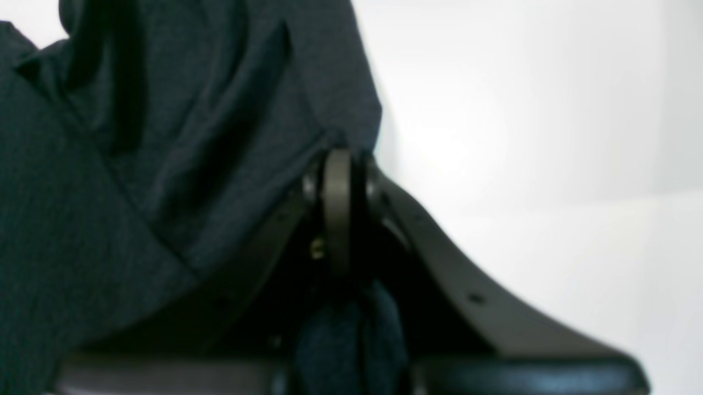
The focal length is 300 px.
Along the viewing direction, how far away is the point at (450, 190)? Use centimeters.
11 centimeters

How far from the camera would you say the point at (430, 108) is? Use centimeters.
12 centimeters

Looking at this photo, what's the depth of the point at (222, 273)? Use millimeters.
64 millimeters

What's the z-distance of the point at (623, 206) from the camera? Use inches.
5 inches

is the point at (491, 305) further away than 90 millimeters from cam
nope

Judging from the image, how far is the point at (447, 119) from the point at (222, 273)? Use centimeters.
10 centimeters

